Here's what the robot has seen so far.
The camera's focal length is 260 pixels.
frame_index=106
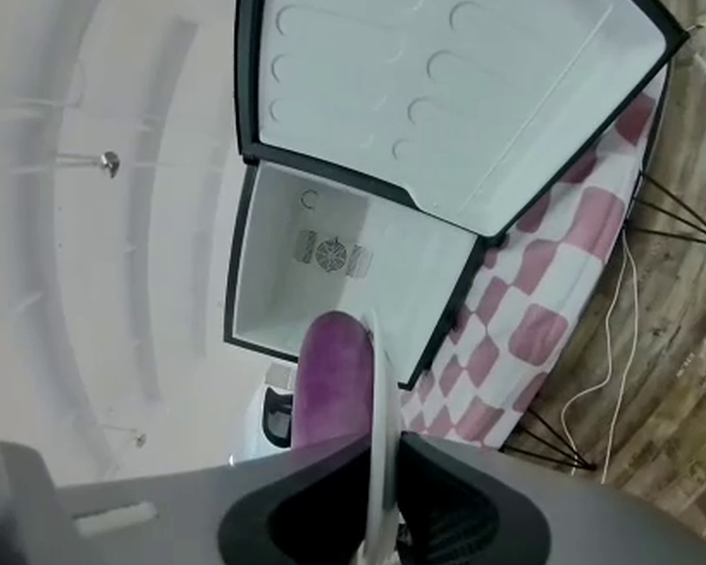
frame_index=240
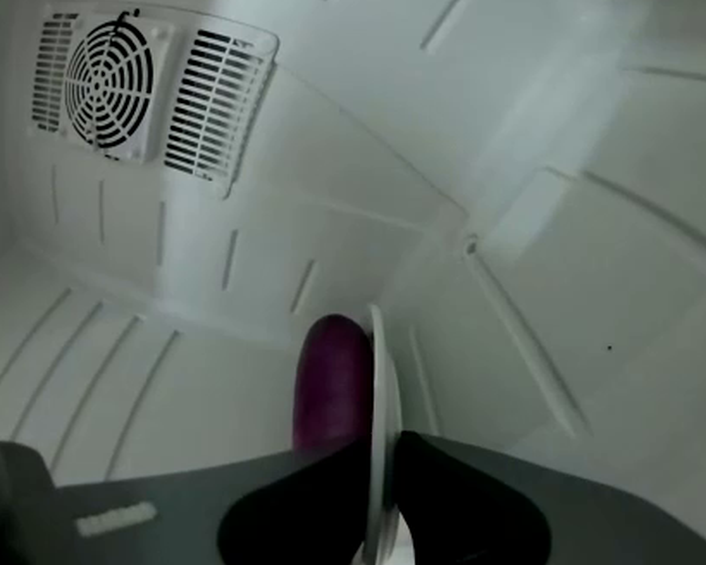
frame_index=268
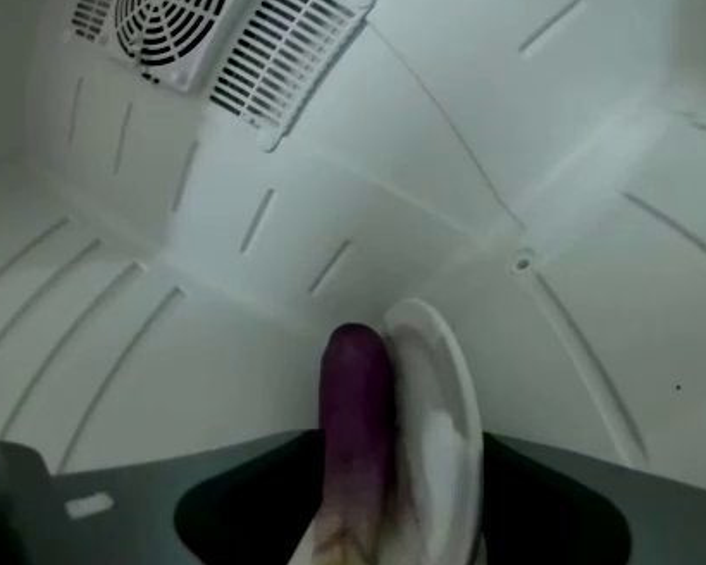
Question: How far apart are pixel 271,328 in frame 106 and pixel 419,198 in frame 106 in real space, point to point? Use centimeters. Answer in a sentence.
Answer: The actual distance between pixel 271,328 in frame 106 and pixel 419,198 in frame 106 is close to 48.0 cm.

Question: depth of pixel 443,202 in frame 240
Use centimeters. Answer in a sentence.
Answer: In camera coordinates, pixel 443,202 in frame 240 has a depth of 17.2 cm.

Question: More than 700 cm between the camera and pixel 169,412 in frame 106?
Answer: no

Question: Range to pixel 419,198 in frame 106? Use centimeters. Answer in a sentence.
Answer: The camera sees pixel 419,198 in frame 106 at a depth of 37.7 cm.

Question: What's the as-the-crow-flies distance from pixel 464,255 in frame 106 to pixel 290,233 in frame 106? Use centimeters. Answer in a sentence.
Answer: From pixel 464,255 in frame 106 to pixel 290,233 in frame 106 it is 46.4 cm.

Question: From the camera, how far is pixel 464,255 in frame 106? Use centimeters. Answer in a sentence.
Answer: The z-distance from the camera to pixel 464,255 in frame 106 is 51.0 cm.

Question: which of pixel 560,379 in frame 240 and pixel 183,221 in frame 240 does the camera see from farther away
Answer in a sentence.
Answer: Between pixel 560,379 in frame 240 and pixel 183,221 in frame 240, the greater distance from the camera belongs to pixel 183,221 in frame 240.

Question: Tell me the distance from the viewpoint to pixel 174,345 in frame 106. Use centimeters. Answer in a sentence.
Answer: The picture puts pixel 174,345 in frame 106 at a depth of 362.4 cm.

